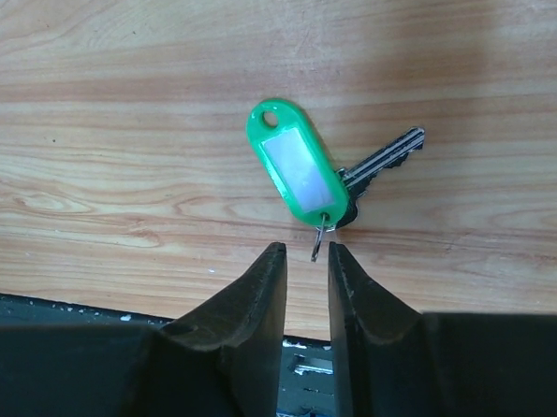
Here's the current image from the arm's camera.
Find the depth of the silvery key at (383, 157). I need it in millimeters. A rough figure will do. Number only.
124
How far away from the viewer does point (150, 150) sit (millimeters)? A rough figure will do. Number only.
158
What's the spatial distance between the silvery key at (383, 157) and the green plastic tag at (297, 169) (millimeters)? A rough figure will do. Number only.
29
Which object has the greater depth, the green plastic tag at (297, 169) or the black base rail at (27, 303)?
black base rail
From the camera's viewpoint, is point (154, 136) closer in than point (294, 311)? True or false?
true
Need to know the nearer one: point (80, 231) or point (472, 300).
point (472, 300)
